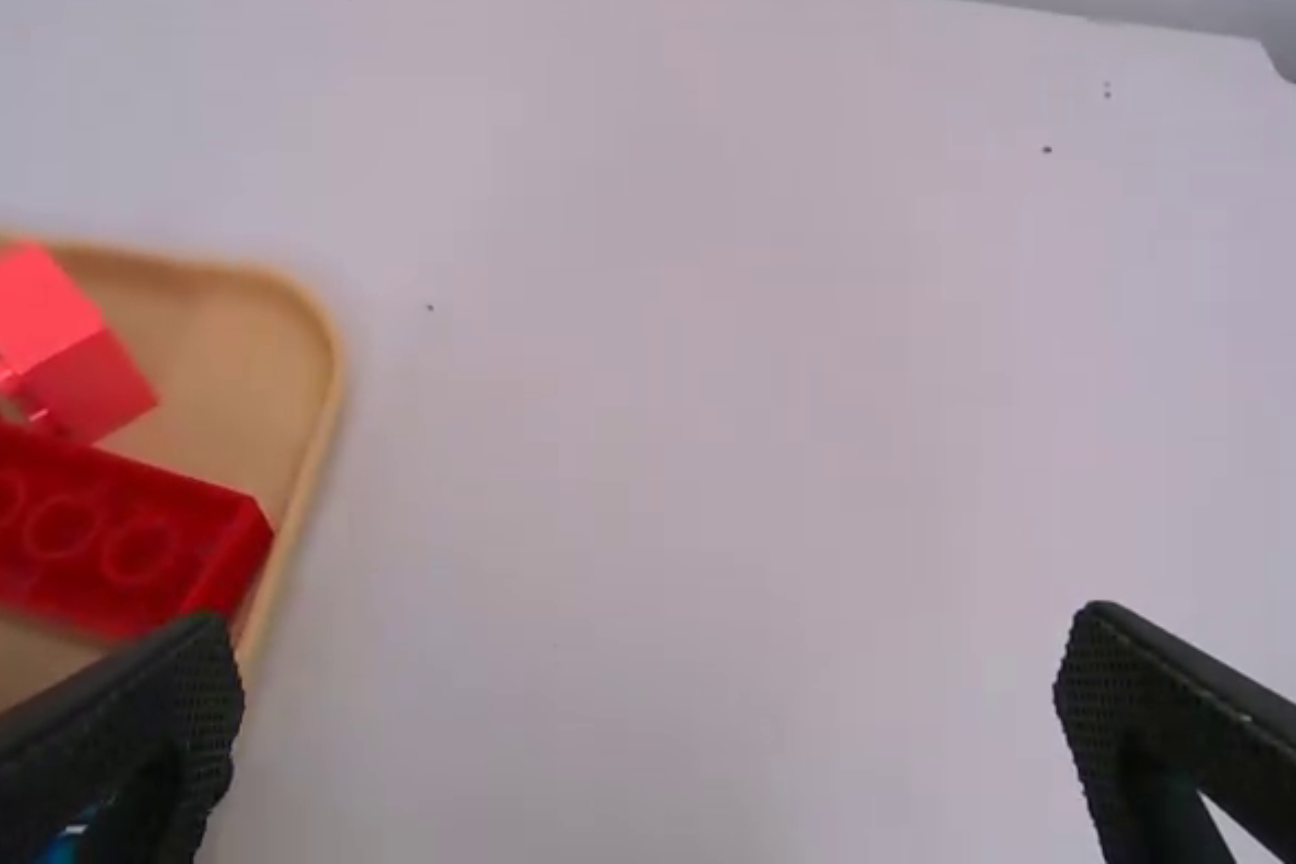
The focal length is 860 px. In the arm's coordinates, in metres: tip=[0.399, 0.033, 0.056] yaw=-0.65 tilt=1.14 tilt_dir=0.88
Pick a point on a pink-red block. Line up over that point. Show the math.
Pink-red block: pixel (64, 348)
Spot straight below the gripper: (613, 819)
Error right in the image ≈ -0.121 m
Error up in the image ≈ 0.079 m
Image right, in the arm's axes = (cos(yaw), sin(yaw)) = (cos(-0.65), sin(-0.65)) = (0.796, -0.605)
Image up, in the arm's axes = (-sin(yaw), cos(yaw)) = (0.605, 0.796)
Move = error right × image right + error up × image up = -0.121 × (0.796, -0.605) + 0.079 × (0.605, 0.796) = (-0.049, 0.136) m
Target = tip + move = (0.399, 0.033) + (-0.049, 0.136) = (0.350, 0.169) m
Distance to move = √((-0.049)² + 0.136²) = 0.145 m
Lined up before the move (within 0.02 m)? 0.145 ≥ 0.02, so no
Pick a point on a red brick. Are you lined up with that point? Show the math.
Red brick: pixel (91, 515)
Spot straight below the gripper: (613, 819)
Error right in the image ≈ -0.105 m
Error up in the image ≈ 0.046 m
Image right, in the arm's axes = (cos(yaw), sin(yaw)) = (cos(-0.65), sin(-0.65)) = (0.796, -0.605)
Image up, in the arm's axes = (-sin(yaw), cos(yaw)) = (0.605, 0.796)
Move = error right × image right + error up × image up = -0.105 × (0.796, -0.605) + 0.046 × (0.605, 0.796) = (-0.056, 0.100) m
Target = tip + move = (0.399, 0.033) + (-0.056, 0.100) = (0.343, 0.133) m
Distance to move = √((-0.056)² + 0.100²) = 0.115 m
Lined up (within 0.02 m)? 0.115 ≥ 0.02, so no
